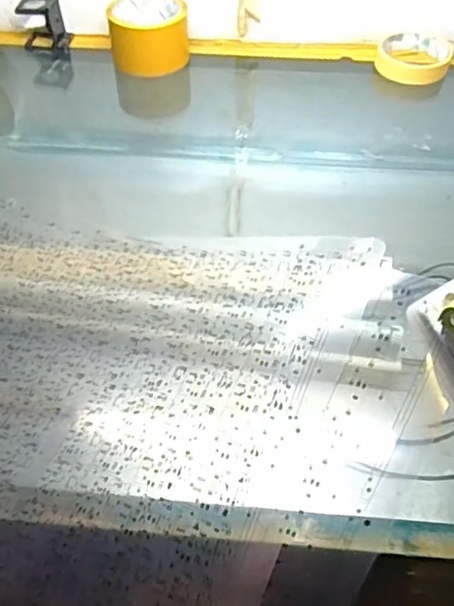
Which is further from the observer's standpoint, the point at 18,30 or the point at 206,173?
the point at 206,173

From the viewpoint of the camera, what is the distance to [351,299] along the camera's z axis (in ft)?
1.00

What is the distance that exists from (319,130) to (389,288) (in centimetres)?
63.8

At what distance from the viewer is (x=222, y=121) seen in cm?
87.5

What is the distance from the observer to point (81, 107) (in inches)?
34.09

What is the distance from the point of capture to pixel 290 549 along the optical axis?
266 millimetres

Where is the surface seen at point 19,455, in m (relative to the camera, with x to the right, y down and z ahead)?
(-0.132, 0.097, 0.348)

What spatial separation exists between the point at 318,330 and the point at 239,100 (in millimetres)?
622

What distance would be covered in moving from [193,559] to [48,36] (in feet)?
2.40

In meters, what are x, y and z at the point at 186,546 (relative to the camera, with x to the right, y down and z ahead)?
(-0.020, 0.121, 0.269)

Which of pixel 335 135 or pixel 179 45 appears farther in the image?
pixel 335 135

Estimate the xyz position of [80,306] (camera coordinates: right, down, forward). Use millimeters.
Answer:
(-108, 3, 418)

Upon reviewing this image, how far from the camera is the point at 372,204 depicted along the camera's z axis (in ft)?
2.79

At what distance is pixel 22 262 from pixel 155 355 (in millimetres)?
195

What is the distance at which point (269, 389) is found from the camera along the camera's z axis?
0.964 feet

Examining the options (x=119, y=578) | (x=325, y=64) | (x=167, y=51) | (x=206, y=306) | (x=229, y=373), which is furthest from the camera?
(x=325, y=64)

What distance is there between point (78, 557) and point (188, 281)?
0.599 ft

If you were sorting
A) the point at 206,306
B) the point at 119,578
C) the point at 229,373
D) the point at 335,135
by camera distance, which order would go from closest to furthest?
the point at 119,578, the point at 229,373, the point at 206,306, the point at 335,135

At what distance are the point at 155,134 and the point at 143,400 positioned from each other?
0.66m

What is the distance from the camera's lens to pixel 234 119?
2.845 feet

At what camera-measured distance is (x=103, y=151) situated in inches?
37.02

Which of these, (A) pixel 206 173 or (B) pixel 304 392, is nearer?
(B) pixel 304 392

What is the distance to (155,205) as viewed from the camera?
3.328 feet
